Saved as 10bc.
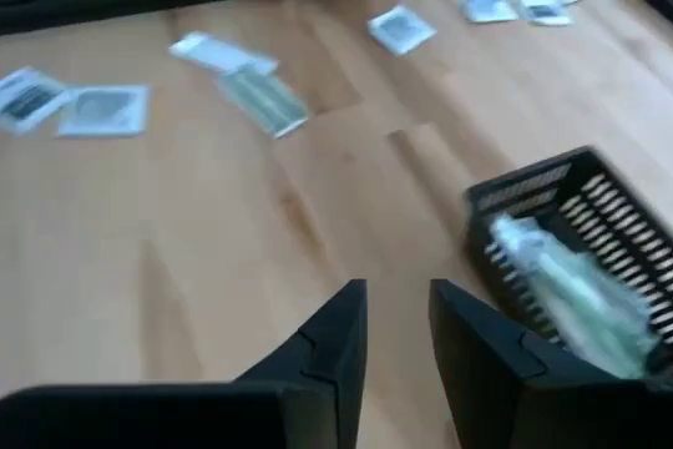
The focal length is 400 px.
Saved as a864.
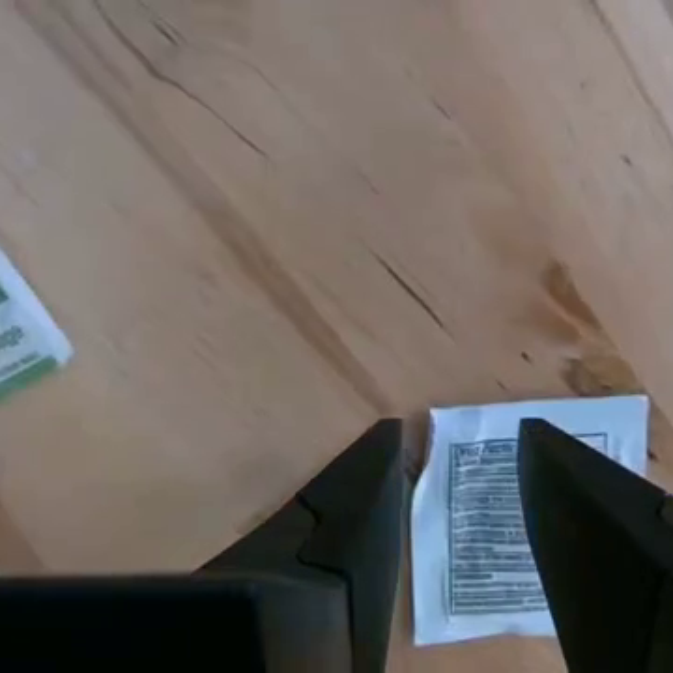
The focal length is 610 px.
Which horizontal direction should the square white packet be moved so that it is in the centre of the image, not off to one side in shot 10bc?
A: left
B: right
B
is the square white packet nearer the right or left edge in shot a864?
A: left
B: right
B
